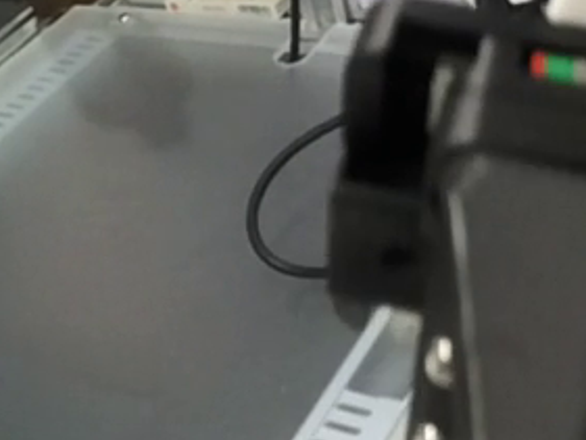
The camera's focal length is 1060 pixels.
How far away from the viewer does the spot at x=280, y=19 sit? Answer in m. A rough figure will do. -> about 0.74 m
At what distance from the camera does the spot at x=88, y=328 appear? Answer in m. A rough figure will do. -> about 0.54 m
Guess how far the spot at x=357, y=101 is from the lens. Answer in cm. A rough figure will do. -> about 14 cm
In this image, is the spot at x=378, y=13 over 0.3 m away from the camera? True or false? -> false
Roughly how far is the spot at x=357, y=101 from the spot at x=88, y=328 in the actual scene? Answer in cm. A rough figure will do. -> about 42 cm
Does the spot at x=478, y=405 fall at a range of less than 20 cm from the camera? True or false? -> true
